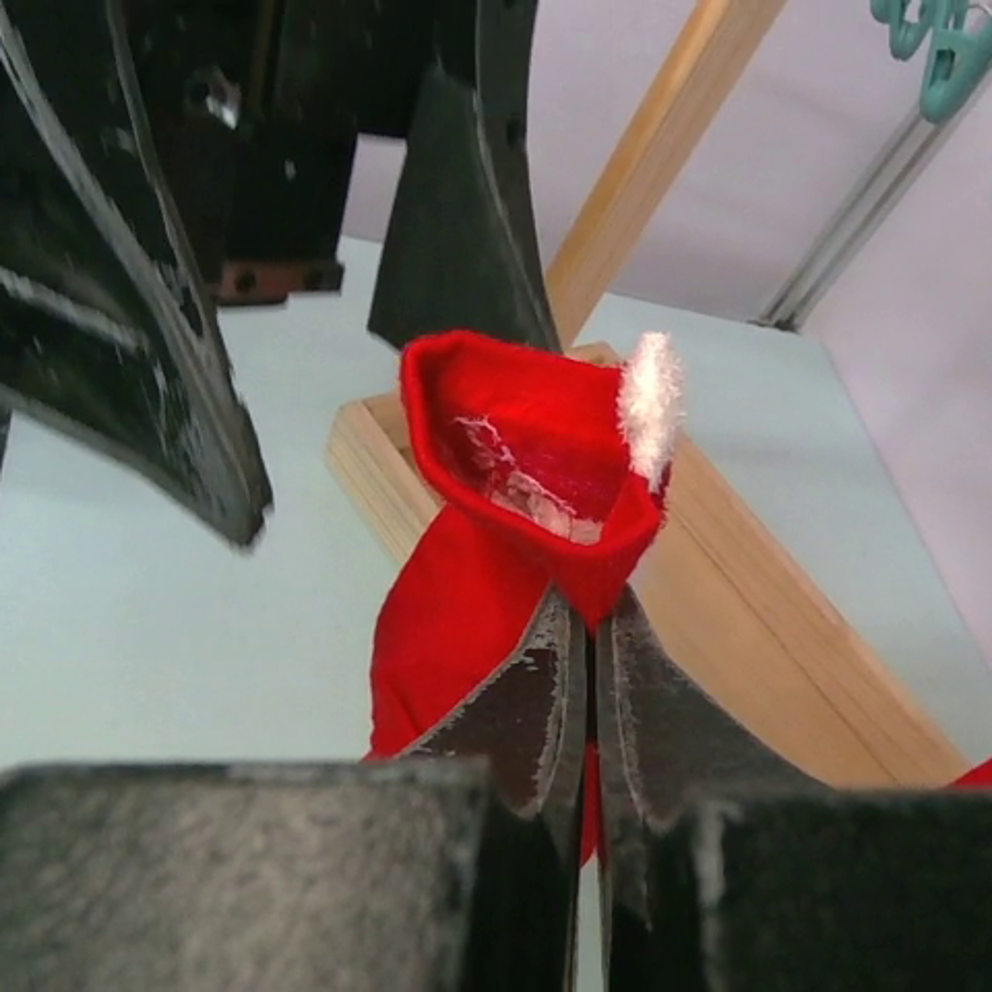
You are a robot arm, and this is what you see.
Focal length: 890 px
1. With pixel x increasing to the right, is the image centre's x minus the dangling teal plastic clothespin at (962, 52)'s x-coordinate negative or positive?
Negative.
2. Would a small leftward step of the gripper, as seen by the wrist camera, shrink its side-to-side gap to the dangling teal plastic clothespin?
No.
